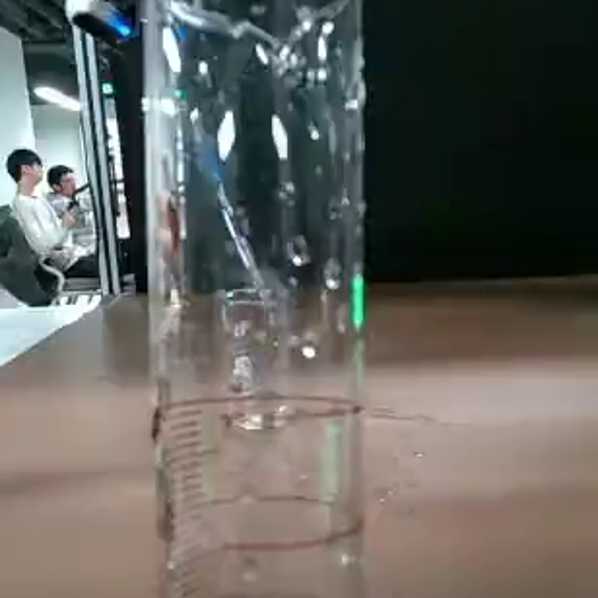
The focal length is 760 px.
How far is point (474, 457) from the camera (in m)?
0.60
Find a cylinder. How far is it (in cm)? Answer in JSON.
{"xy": [255, 90], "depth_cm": 9.5}
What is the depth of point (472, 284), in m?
1.58
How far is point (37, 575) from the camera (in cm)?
43.9
